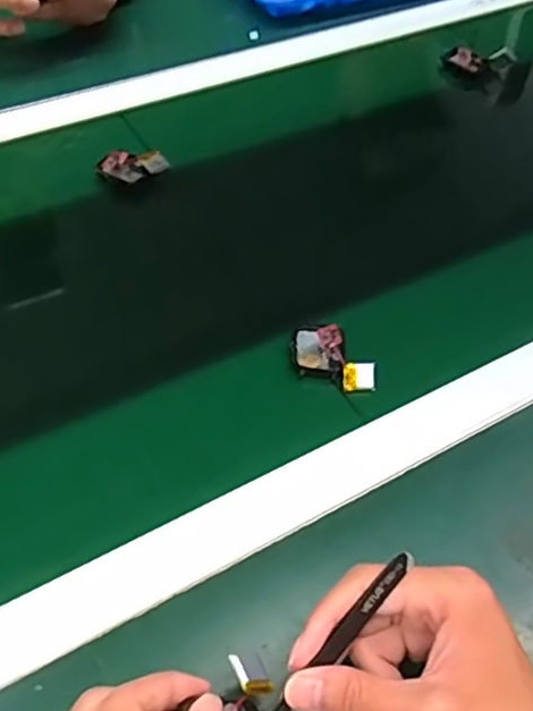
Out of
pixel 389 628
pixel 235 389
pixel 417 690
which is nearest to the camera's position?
pixel 417 690

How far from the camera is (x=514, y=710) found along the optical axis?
0.283 metres

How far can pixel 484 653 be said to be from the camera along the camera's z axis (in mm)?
295

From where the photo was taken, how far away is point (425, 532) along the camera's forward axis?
421 mm

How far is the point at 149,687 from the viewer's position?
0.288 meters

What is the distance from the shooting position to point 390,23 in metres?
0.780

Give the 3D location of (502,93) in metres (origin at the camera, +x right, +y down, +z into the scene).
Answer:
(0.779, -0.858, 2.394)

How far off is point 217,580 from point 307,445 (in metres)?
0.130

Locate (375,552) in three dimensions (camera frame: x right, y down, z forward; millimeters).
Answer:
(66, 119, 413)

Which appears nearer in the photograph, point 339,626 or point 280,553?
point 339,626

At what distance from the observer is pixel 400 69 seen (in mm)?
1296

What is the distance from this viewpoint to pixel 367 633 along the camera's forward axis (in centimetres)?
32.9

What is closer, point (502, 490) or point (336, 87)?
point (502, 490)

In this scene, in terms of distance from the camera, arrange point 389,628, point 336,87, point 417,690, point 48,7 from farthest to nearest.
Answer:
point 336,87
point 48,7
point 389,628
point 417,690

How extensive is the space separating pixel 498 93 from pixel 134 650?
2.441 meters

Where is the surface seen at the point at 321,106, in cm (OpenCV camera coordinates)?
(10.0, -45.5, 132.0)

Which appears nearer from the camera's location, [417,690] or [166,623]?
[417,690]

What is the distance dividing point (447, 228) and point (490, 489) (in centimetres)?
122.5

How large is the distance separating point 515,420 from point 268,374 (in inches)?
6.78

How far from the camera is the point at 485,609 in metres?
0.305

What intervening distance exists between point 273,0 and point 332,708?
0.729 metres

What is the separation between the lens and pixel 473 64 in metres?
0.762

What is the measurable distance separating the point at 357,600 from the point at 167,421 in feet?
0.764
